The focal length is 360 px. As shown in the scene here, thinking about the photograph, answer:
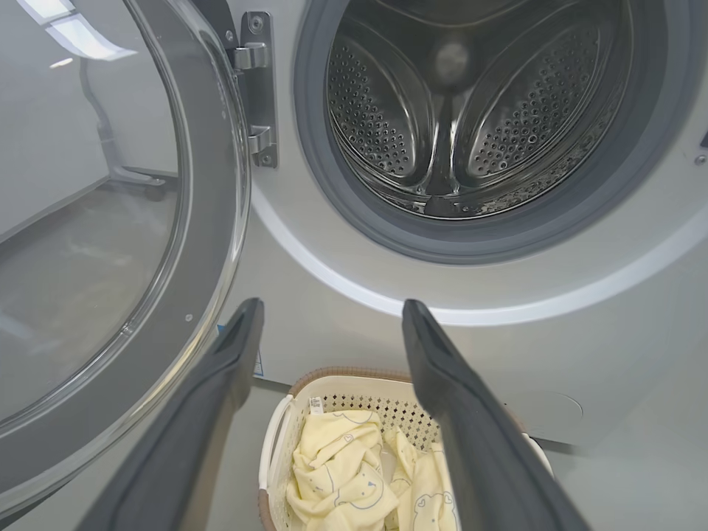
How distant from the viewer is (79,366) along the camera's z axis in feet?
0.74

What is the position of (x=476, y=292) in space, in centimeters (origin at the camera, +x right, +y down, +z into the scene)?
(14.0, 3.1, 43.2)

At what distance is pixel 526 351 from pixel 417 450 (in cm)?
19.6

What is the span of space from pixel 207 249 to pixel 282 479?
11.52 inches

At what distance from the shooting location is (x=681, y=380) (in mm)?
684

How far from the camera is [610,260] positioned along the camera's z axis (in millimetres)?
376

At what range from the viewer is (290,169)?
37.3 centimetres

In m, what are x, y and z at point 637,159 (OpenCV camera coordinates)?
(0.239, -0.089, 0.315)

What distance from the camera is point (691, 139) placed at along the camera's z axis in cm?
30.0

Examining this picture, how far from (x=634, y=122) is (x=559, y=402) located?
348mm

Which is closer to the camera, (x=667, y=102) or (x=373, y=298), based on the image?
(x=667, y=102)

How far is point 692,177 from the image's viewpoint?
31.7 centimetres

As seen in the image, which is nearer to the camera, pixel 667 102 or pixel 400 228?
pixel 667 102

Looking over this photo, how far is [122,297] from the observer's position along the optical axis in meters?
0.25

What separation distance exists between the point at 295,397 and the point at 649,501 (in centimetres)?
50.4

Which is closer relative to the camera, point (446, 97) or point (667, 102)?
point (667, 102)

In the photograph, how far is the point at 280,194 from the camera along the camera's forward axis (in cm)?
39.2
